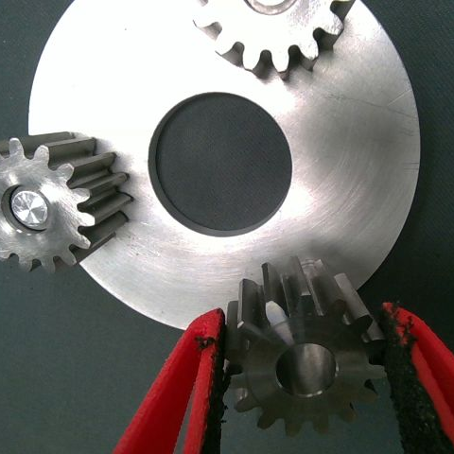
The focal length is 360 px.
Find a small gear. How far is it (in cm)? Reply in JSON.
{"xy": [47, 199], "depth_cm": 10.5}
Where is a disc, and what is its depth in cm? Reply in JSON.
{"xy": [123, 61], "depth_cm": 11.7}
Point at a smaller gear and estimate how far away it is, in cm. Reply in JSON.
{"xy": [274, 27], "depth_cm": 9.0}
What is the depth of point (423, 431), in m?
0.067
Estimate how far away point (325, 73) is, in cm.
11.7
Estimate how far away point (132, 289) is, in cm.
14.3
